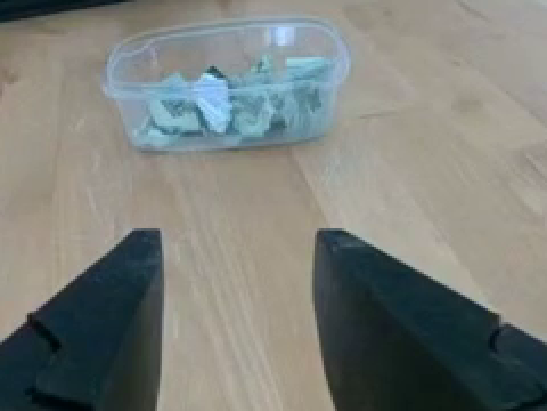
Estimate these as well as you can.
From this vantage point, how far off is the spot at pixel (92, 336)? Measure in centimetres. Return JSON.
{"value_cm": 7.1}
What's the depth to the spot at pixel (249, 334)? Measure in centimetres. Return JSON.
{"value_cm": 31.7}
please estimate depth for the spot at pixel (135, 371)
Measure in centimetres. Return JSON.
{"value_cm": 7.7}
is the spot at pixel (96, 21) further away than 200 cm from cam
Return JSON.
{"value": false}
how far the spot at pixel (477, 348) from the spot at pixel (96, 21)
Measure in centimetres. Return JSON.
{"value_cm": 64.6}
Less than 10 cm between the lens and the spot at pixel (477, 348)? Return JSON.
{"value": true}
